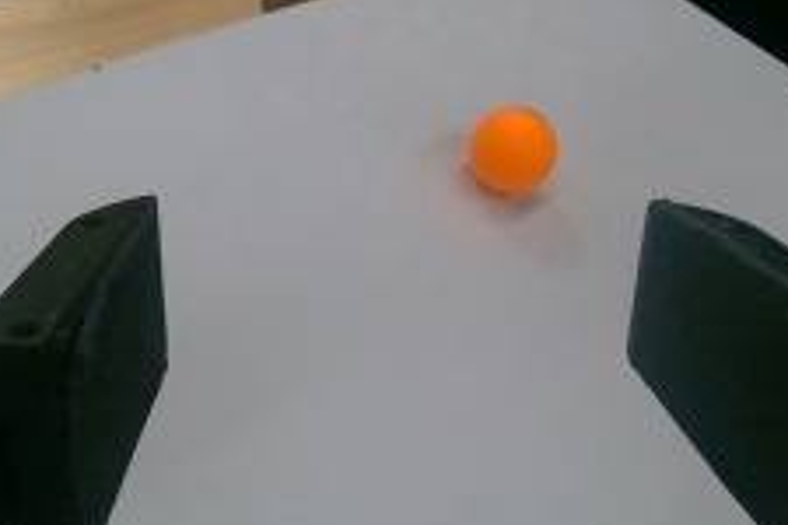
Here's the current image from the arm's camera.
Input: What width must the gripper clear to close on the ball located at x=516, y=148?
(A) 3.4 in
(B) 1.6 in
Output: (B) 1.6 in
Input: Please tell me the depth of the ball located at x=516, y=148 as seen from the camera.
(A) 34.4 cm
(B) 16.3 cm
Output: (A) 34.4 cm
